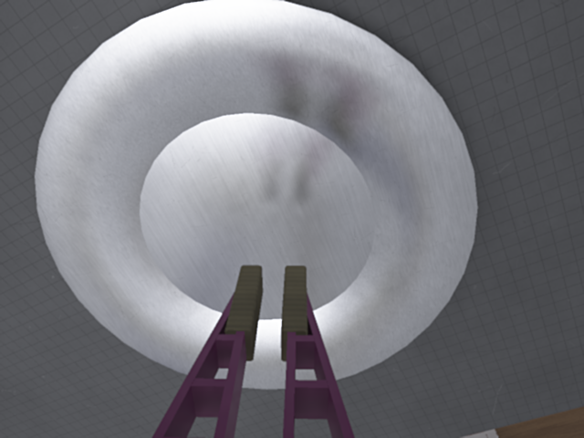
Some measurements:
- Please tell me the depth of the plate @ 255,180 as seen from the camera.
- 0.198 meters
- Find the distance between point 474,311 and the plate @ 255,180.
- 0.148 meters
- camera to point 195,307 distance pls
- 0.237 meters
